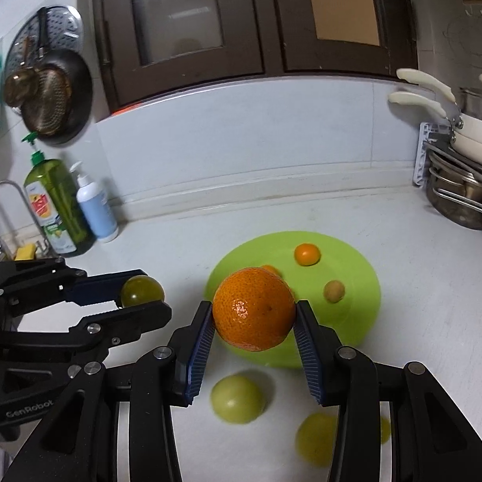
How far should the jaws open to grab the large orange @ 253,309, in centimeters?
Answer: ~3.8 cm
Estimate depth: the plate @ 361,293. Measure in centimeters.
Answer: ~27.2 cm
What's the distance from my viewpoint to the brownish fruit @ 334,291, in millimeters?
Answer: ~271 mm
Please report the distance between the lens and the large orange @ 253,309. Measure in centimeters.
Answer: ~10.0 cm
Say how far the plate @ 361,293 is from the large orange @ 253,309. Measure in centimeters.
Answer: ~21.9 cm
